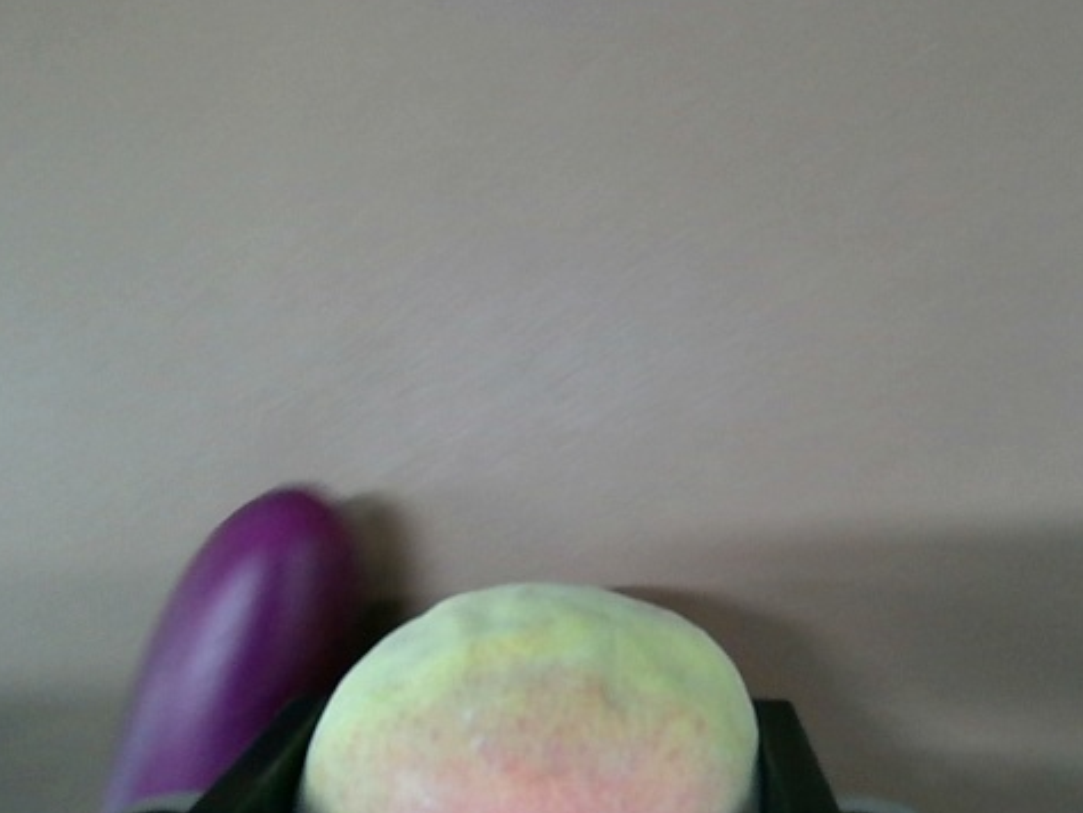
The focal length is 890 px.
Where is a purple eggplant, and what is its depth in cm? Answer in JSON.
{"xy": [257, 631], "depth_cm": 15.5}
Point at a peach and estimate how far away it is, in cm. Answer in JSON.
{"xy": [531, 784], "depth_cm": 11.4}
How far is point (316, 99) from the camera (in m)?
0.20
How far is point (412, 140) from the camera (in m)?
0.19
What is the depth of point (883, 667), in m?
0.17
